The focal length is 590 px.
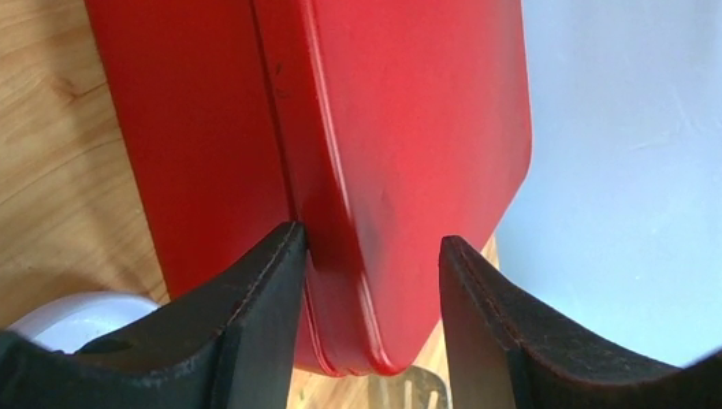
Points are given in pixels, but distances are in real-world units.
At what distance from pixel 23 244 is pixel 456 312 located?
0.339 feet

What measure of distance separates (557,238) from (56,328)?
532mm

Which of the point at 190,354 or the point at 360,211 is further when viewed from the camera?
the point at 360,211

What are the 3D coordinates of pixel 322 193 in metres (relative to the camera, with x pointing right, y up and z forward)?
(-0.009, 0.003, 0.141)

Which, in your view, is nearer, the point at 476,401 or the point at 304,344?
the point at 476,401

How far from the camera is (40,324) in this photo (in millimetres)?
137

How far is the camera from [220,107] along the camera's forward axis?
5.67 inches

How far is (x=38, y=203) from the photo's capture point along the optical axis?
0.475ft

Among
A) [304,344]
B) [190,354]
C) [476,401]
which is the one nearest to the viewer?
[190,354]

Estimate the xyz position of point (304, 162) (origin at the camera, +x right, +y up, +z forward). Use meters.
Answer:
(-0.013, 0.010, 0.140)

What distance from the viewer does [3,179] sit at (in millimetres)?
136

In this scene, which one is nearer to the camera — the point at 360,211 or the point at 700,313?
the point at 360,211

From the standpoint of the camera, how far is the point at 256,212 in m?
0.153

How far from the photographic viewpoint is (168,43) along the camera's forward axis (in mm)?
143

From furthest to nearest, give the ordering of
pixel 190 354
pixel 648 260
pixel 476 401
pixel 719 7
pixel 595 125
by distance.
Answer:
1. pixel 648 260
2. pixel 595 125
3. pixel 719 7
4. pixel 476 401
5. pixel 190 354

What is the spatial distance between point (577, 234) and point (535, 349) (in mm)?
546

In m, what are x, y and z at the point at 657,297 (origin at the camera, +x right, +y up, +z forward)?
(0.296, -0.093, 0.589)

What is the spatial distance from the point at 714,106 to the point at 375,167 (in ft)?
1.350

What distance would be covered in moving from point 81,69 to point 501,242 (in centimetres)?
53.6

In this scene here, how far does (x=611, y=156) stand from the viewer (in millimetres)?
517

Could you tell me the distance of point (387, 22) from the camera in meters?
0.157

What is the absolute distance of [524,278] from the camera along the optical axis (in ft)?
2.134
